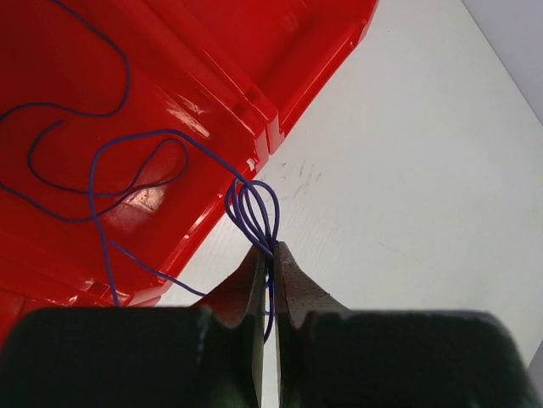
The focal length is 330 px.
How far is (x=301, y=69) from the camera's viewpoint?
224 millimetres

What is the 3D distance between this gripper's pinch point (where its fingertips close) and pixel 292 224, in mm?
151

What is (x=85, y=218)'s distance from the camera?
0.668 ft

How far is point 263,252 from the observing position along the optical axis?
0.127 metres

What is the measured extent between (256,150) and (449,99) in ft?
0.889

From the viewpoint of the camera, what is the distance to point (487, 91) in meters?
0.380

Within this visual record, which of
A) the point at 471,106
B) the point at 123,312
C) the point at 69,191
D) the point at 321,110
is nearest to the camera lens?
the point at 123,312

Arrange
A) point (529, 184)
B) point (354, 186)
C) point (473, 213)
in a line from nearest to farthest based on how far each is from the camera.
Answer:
point (354, 186) → point (473, 213) → point (529, 184)

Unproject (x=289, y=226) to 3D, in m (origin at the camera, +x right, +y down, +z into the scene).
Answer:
(0.017, 0.013, 0.298)

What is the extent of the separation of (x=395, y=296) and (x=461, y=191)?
0.509ft

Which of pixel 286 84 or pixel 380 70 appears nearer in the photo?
pixel 286 84

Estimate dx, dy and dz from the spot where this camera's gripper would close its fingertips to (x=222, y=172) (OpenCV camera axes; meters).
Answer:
(-0.029, -0.042, 0.066)

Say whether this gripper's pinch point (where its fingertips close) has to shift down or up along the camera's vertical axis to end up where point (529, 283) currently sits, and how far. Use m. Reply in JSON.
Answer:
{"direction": "down", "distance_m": 0.118}

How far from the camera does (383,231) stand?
0.362 meters

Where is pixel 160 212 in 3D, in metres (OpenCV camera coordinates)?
(-0.074, 0.000, 0.227)

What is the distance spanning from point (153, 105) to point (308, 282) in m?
0.167

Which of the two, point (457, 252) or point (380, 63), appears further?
point (457, 252)

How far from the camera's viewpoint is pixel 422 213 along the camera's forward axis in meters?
0.387

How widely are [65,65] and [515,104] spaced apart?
0.489 meters

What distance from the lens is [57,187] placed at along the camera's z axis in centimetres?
19.7

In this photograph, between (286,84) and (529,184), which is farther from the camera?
(529,184)

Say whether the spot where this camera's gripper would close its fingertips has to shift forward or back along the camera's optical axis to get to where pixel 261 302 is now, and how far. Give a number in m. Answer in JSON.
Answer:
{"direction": "back", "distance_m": 0.068}

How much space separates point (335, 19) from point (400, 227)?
0.237 meters

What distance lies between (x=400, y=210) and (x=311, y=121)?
0.160 metres

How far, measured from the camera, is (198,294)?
27.2cm

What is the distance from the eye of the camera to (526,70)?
0.372 metres

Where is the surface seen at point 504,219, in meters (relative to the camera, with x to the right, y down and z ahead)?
(0.355, 0.011, 0.496)
